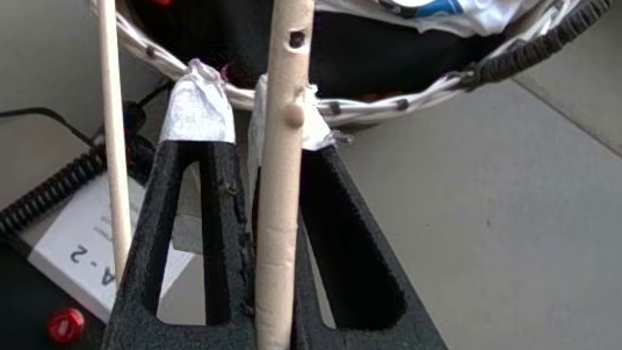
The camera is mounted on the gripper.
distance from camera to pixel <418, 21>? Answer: The camera is 51.7 cm from pixel <418, 21>.
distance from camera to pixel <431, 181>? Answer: The camera is 85.0 cm from pixel <431, 181>.
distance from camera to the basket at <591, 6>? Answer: The camera is 44.5 cm from the basket at <591, 6>.
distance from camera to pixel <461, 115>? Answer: The camera is 86.2 cm from pixel <461, 115>.
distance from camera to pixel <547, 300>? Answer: The camera is 85.7 cm from pixel <547, 300>.
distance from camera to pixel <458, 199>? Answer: The camera is 85.3 cm from pixel <458, 199>.
